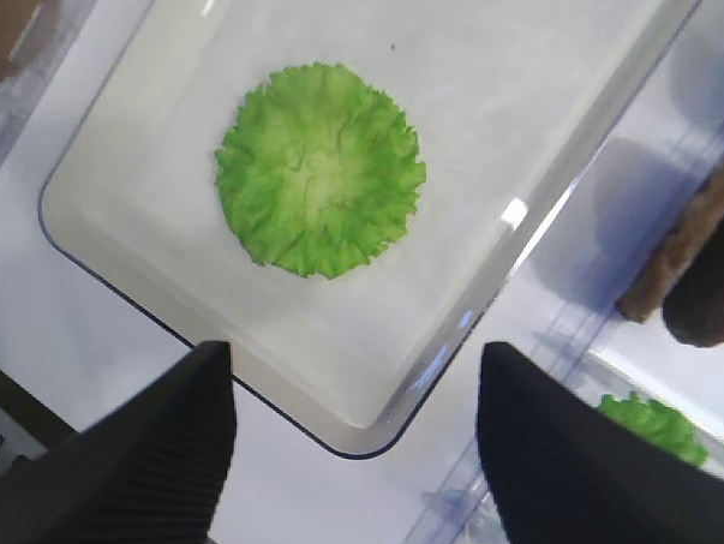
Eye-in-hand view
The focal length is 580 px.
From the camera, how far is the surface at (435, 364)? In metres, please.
0.333
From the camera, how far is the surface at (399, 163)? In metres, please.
0.312
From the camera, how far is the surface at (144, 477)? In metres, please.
0.077
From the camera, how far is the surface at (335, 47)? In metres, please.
0.331
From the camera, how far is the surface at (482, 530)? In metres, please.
0.333
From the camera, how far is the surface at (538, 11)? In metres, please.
0.313
